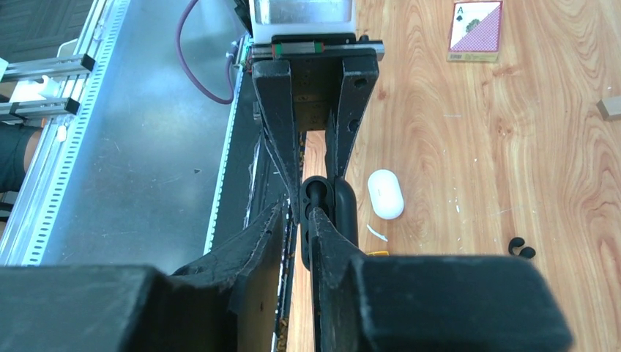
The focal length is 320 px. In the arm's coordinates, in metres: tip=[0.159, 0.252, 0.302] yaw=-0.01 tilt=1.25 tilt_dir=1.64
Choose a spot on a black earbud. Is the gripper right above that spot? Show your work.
Black earbud: at (516, 241)
Spot straight below the gripper: (355, 263)
Offset right in the image ≈ 0.188 m
Offset up in the image ≈ 0.018 m
Image right, in the arm's axes = (cos(yaw), sin(yaw)) = (cos(-0.01), sin(-0.01)) = (1.000, -0.010)
Image up, in the arm's axes = (-sin(yaw), cos(yaw)) = (0.010, 1.000)
Move = offset right × image right + offset up × image up = 0.188 × (1.000, -0.010) + 0.018 × (0.010, 1.000) = (0.188, 0.016) m
Goal = tip + move = (0.159, 0.252) + (0.188, 0.016) = (0.347, 0.268) m
Length of the move = √(0.188² + 0.016²) = 0.189 m
Lined up (within 0.02 m)? 0.189 ≥ 0.02, so no
